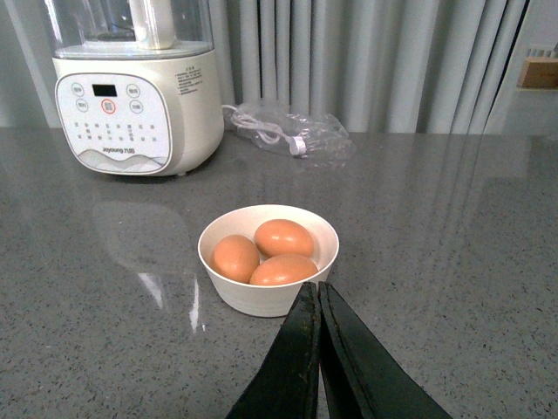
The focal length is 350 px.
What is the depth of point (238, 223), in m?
0.333
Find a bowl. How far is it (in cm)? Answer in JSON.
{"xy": [255, 300], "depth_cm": 26.0}
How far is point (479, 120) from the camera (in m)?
0.680
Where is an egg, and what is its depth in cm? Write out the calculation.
Location: (282, 270)
Endpoints: (252, 274), (315, 265)
Size in the image = √((315 − 252)² + (274 − 265)²) = 64 px
Physical size ≈ 5.1 cm
Distance = focal length × physical size / size in the image = 350 × 5.1 / 64 = 27.9 cm
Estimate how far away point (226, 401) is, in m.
0.221
